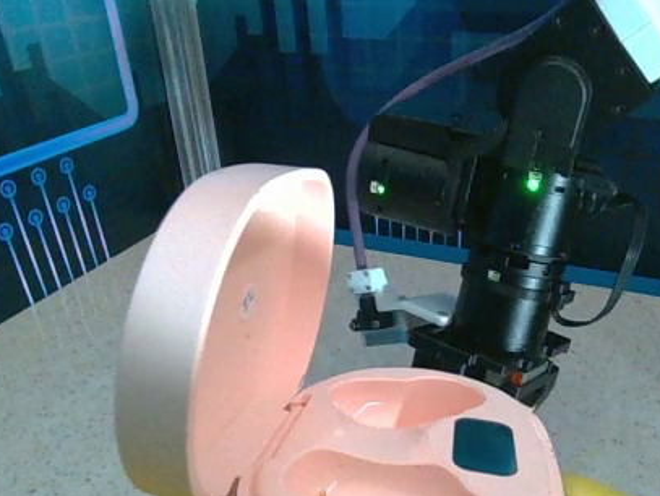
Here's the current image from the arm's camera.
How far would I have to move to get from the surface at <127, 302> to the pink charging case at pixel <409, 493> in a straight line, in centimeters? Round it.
66 centimeters

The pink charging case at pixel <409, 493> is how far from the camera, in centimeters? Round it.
8 centimeters

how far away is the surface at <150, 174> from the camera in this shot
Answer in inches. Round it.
33 inches

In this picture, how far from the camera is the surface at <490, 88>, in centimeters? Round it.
67 centimeters

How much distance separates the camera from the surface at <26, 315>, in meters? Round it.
0.68 meters

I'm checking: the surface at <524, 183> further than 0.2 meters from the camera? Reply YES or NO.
YES

